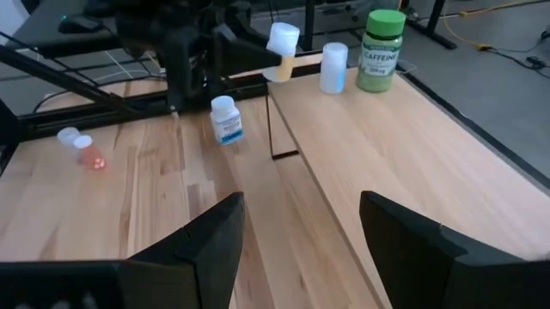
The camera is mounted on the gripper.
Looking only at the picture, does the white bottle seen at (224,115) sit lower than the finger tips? No.
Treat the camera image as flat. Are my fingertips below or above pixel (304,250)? Above.
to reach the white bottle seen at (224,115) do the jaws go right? No.
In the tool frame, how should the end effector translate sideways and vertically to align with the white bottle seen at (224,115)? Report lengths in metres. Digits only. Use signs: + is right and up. -0.108, -0.050
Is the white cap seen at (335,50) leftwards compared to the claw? No.
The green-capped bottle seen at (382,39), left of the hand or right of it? right
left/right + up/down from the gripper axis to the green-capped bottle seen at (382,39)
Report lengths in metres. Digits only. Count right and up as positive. 0.113, 0.070
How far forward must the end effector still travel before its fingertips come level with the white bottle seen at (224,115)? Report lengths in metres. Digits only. 0.383
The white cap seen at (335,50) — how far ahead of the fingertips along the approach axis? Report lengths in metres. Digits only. 0.276
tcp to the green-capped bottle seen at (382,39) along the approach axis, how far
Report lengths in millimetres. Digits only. 265
